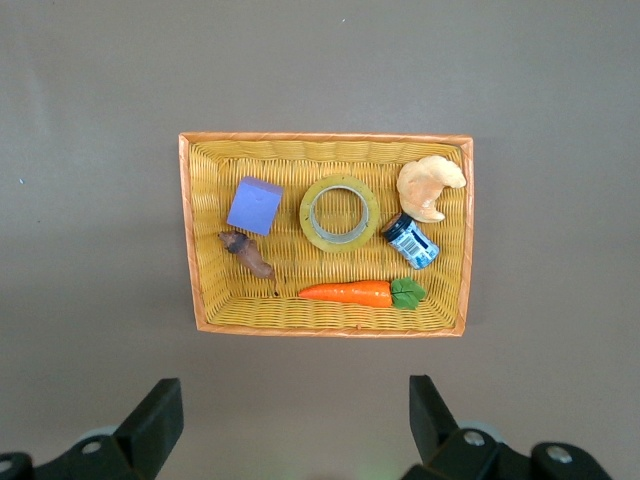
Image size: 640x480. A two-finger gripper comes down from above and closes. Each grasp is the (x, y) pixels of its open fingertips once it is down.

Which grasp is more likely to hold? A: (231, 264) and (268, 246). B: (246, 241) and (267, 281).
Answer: A

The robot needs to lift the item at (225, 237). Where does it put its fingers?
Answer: [[235, 262], [264, 244]]

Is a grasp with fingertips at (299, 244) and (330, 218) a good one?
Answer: Yes

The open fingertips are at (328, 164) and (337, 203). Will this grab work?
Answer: Yes

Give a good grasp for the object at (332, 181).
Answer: [[296, 225], [323, 217]]

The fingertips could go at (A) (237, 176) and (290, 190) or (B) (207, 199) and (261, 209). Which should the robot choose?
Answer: A

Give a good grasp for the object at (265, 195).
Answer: [[231, 195], [284, 213]]

